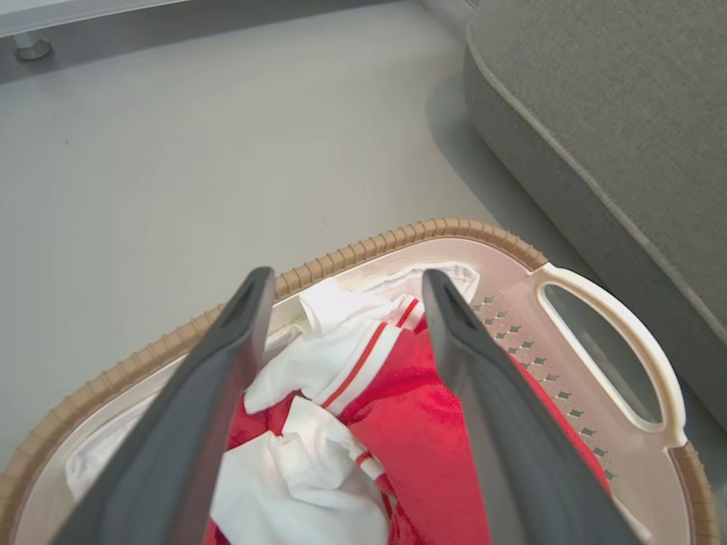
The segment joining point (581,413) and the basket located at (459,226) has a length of 13.8 cm.
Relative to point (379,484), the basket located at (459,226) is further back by 5.4 cm.
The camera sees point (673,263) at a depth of 29.4 cm.
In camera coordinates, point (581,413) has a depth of 23.4 cm.
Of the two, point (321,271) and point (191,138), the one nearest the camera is point (321,271).
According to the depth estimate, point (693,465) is 19.4 cm from the camera.
